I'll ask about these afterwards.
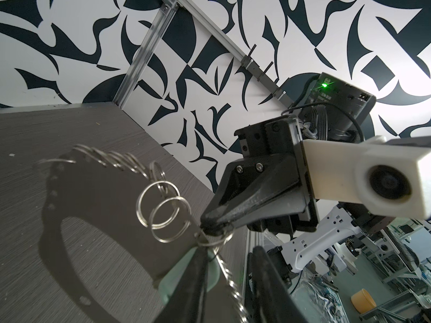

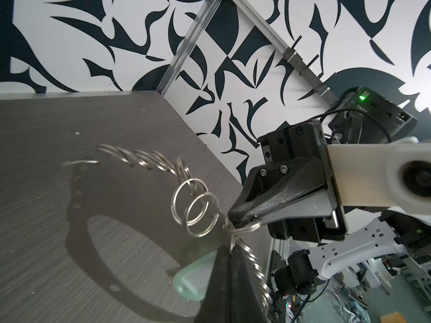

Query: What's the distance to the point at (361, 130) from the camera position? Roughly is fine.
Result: 17 centimetres from the camera.
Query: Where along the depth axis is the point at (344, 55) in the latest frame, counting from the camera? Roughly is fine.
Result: It's 54 centimetres away.
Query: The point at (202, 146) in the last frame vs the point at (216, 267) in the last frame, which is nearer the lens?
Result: The point at (216, 267) in the last frame, by the look of it.
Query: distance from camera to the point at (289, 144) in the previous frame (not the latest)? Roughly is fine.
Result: I'd estimate 14 centimetres.
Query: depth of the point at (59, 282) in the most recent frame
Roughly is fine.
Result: The depth is 29 centimetres.
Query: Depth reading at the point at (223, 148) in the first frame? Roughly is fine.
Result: Roughly 77 centimetres from the viewpoint.
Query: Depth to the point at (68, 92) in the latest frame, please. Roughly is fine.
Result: Depth: 52 centimetres.
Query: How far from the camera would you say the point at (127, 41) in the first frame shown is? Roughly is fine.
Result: Approximately 63 centimetres.
